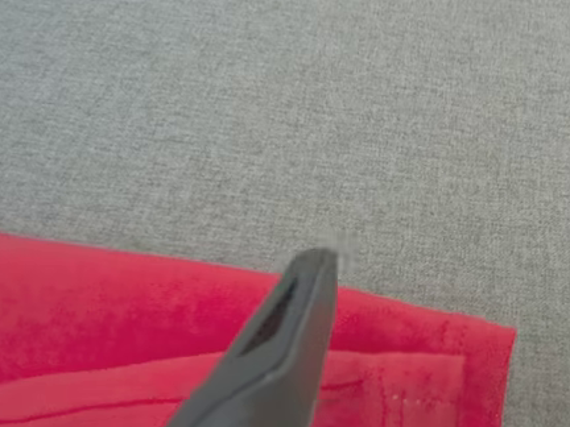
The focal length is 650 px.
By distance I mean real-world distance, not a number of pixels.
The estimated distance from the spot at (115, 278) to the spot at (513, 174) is 12.1 cm.
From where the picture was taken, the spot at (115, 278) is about 17.6 cm away.
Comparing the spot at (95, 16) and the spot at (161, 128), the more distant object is the spot at (95, 16).
